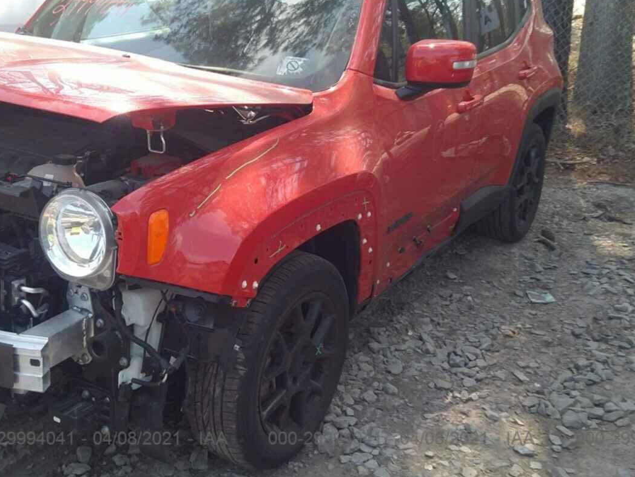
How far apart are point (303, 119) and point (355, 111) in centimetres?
32

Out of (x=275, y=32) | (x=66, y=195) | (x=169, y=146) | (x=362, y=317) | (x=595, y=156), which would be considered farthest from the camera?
(x=595, y=156)

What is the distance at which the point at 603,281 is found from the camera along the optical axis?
18.3 ft

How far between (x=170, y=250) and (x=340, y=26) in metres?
1.52

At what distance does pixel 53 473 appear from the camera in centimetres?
326

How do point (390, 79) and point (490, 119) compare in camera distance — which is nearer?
point (390, 79)

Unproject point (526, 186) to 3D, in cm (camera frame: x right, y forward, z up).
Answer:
(144, 602, 37)

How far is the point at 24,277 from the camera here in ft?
8.97

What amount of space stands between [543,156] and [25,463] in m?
4.20

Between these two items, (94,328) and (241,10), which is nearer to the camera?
(94,328)

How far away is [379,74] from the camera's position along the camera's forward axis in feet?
12.2

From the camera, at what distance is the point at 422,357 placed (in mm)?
4454

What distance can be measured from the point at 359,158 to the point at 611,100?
6.11 m

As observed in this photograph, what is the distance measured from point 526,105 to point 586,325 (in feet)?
4.61

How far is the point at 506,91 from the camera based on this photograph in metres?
5.02

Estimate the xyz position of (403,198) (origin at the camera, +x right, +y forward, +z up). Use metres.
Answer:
(0.38, 3.89, 0.18)

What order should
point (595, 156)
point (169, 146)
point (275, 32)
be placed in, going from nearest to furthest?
point (169, 146), point (275, 32), point (595, 156)

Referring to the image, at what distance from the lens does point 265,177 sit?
9.71 feet

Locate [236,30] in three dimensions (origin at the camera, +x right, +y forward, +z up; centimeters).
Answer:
(-36, 375, 92)

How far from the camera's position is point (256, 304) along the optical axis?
2949mm

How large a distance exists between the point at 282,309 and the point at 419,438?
109 centimetres

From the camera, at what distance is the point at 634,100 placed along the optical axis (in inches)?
393

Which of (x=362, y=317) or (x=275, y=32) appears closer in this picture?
(x=275, y=32)
